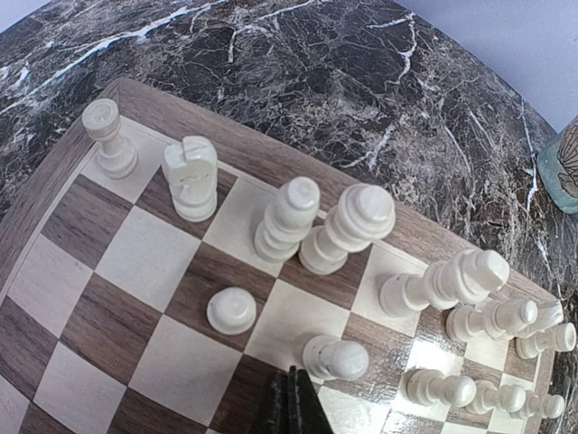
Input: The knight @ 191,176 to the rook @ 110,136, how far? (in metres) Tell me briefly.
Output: The distance separating the knight @ 191,176 and the rook @ 110,136 is roughly 0.036 metres.
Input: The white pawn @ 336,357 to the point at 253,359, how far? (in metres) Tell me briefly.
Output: The distance separating the white pawn @ 336,357 and the point at 253,359 is roughly 0.033 metres.
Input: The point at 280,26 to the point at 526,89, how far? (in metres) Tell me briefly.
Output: The distance separating the point at 280,26 and the point at 526,89 is roughly 0.364 metres.
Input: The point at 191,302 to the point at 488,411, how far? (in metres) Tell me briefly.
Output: The distance separating the point at 191,302 and the point at 488,411 is roughly 0.143 metres.
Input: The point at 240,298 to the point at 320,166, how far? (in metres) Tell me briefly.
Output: The distance separating the point at 240,298 and the point at 320,166 is roughly 0.073 metres.
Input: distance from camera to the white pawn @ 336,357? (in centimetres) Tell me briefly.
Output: The white pawn @ 336,357 has a depth from the camera of 8.0 centimetres.
